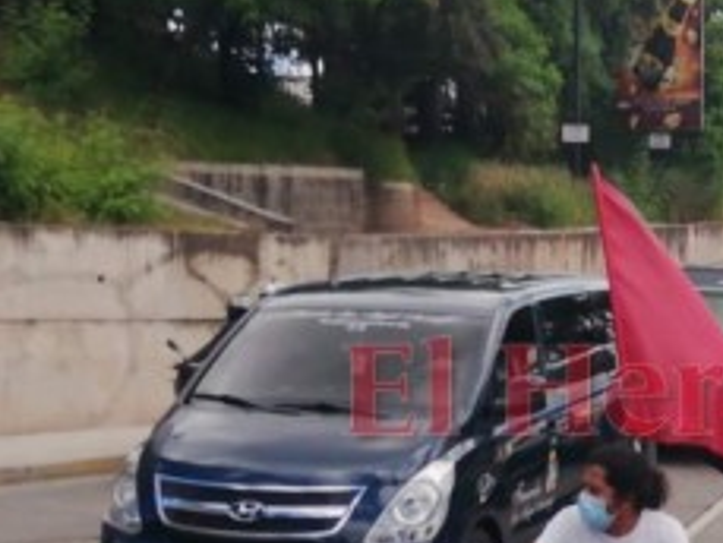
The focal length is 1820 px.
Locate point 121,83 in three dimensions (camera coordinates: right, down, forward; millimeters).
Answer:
(-3624, -2865, 28423)

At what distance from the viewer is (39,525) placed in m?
12.9

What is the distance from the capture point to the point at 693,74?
150 feet

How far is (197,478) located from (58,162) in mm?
11760

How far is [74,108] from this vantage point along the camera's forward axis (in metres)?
26.1

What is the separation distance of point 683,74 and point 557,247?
13101mm

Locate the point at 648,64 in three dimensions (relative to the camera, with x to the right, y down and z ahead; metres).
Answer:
(7.33, -5.31, 46.12)

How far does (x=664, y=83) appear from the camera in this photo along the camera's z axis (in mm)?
45908

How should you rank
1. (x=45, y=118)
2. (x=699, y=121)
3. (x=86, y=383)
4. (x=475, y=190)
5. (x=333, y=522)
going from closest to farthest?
(x=333, y=522)
(x=86, y=383)
(x=45, y=118)
(x=475, y=190)
(x=699, y=121)

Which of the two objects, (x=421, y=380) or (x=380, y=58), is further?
(x=380, y=58)

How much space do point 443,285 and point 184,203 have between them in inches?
525

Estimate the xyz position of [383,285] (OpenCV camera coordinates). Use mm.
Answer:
(131, 83, 10708)

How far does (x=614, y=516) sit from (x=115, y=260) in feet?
46.6

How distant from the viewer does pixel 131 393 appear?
19.2 m

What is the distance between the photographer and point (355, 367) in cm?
964

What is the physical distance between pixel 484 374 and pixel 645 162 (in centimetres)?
4083

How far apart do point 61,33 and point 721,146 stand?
30868mm

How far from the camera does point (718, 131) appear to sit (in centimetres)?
5329

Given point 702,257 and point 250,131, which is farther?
point 702,257

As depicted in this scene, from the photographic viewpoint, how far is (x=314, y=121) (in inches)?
1275

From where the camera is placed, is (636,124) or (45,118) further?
(636,124)

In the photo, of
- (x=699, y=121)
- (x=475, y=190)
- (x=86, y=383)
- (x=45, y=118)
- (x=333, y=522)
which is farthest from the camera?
(x=699, y=121)

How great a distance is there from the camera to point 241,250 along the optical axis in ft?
68.6
